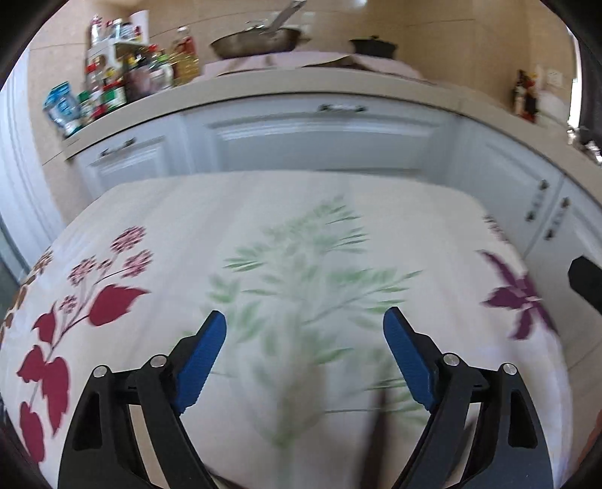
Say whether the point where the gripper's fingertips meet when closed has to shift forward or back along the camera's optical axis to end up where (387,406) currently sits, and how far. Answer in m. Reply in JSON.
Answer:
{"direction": "back", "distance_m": 0.019}

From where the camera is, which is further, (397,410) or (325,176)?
(325,176)

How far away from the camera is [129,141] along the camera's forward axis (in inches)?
15.83

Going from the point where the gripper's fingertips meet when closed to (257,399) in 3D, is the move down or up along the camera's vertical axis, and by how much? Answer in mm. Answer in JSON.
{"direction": "down", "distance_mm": 55}

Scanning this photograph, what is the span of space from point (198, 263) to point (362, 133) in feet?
1.749

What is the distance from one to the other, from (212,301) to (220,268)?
1.45 inches

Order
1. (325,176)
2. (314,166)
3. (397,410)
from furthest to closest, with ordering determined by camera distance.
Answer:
1. (314,166)
2. (325,176)
3. (397,410)

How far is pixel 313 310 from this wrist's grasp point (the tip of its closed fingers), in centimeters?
3.8

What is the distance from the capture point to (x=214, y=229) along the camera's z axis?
24.5 cm

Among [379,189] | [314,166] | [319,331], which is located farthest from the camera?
[314,166]

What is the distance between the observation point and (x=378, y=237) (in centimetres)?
22.9

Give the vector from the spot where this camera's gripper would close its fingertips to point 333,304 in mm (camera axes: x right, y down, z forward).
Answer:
(22, 5, 41)

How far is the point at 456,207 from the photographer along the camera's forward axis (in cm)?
28.0

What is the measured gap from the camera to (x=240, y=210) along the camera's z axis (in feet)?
0.893

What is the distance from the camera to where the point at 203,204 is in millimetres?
290

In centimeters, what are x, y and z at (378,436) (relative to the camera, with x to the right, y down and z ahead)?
(4.3, 10.8, 9.8)

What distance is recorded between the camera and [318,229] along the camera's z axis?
0.784 ft

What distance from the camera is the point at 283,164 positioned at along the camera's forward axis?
57.0 centimetres

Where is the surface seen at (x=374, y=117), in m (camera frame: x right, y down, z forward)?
(0.182, -0.351, 0.509)

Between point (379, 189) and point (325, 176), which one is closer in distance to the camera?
point (379, 189)

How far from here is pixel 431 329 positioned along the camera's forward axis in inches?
5.85

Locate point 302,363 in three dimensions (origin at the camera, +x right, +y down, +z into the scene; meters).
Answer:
(-0.001, 0.072, 0.137)

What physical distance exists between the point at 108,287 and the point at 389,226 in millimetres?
317

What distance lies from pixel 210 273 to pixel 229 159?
441mm

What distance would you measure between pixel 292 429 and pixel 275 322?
77mm

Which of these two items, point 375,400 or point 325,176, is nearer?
point 375,400

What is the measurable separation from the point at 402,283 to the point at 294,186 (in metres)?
0.200
